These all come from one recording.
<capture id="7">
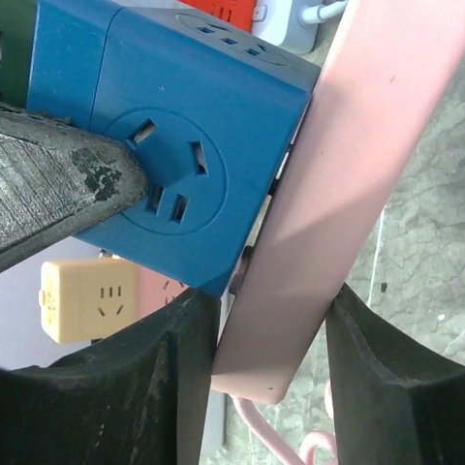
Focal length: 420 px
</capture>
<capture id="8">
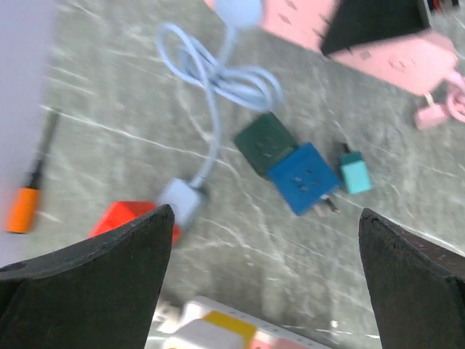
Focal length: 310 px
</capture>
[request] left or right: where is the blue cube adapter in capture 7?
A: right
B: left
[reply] B
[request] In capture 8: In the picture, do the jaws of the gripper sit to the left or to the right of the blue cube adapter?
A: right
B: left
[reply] B
